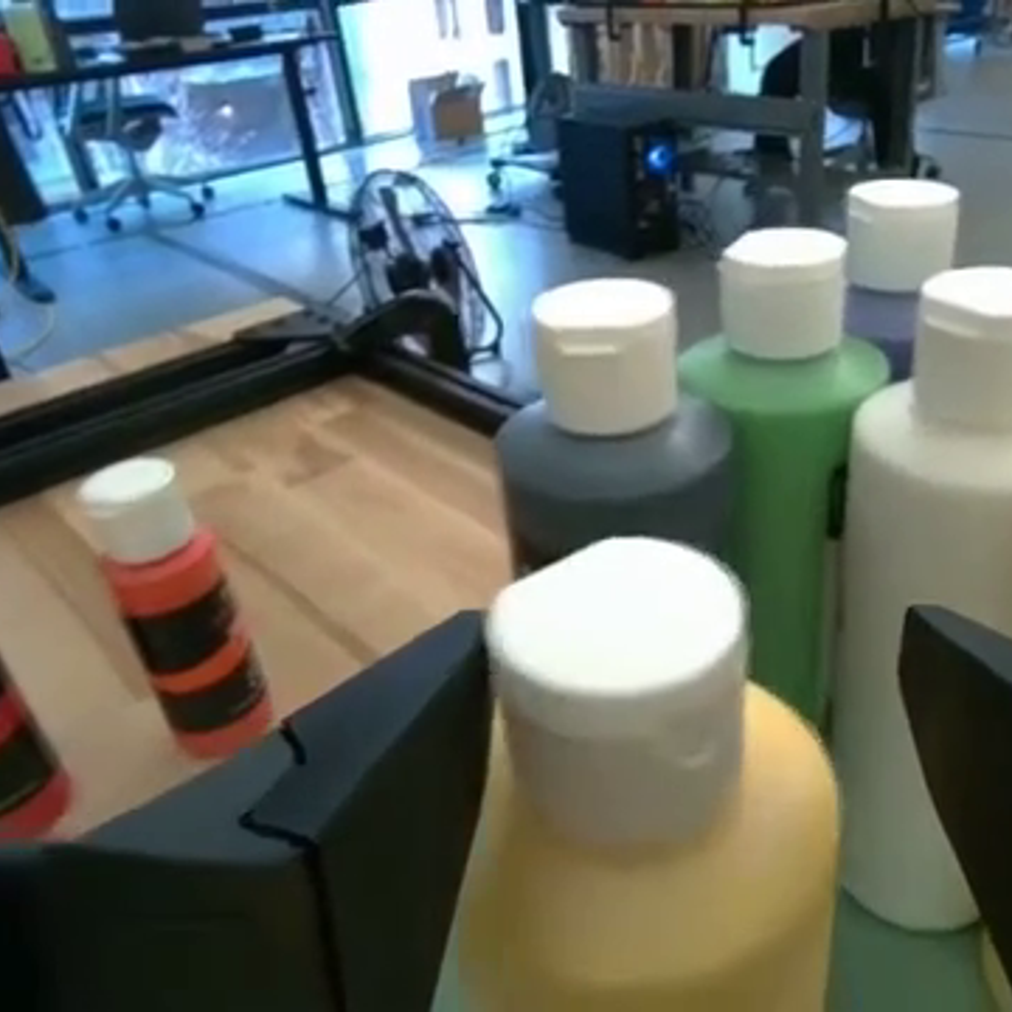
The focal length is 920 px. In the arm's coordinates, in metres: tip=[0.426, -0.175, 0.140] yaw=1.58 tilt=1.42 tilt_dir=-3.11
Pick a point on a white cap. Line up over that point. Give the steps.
White cap: at (617, 628)
Going straight down, the gripper lands at: (721, 651)
Error right in the picture: about -0.010 m
Error up in the picture: about -0.012 m, after correcting for the viewing angle (in raw pixels, the point is above the landing spot)
Picture right, in the arm's axes = (cos(yaw), sin(yaw)) = (cos(1.58), sin(1.58)) = (-0.009, 1.000)
Picture up, in the arm's axes = (-sin(yaw), cos(yaw)) = (-1.000, -0.009)
Move = error right * picture right + error up * picture up = -0.010 * (-0.009, 1.000) + (-0.012) * (-1.000, -0.009) = (0.012, -0.010) m
Target = tip + move = (0.426, -0.175) + (0.012, -0.010) = (0.438, -0.185) m
Length of the move = sqrt(0.012^2 + (-0.010)^2) = 0.016 m
Lined up to begin with (within 0.02 m)? 0.016 < 0.02, so yes
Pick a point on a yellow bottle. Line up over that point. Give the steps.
Yellow bottle: at (653, 872)
Going straight down, the gripper lands at: (721, 651)
Error right in the picture: about -0.009 m
Error up in the picture: about -0.023 m
Picture right, in the arm's axes = (cos(yaw), sin(yaw)) = (cos(1.58), sin(1.58)) = (-0.009, 1.000)
Picture up, in the arm's axes = (-sin(yaw), cos(yaw)) = (-1.000, -0.009)
Move = error right * picture right + error up * picture up = -0.009 * (-0.009, 1.000) + (-0.023) * (-1.000, -0.009) = (0.023, -0.009) m
Target = tip + move = (0.426, -0.175) + (0.023, -0.009) = (0.449, -0.184) m
Length of the move = sqrt(0.023^2 + (-0.009)^2) = 0.025 m
Lined up to begin with (within 0.02 m)? 0.025 >= 0.02, so no
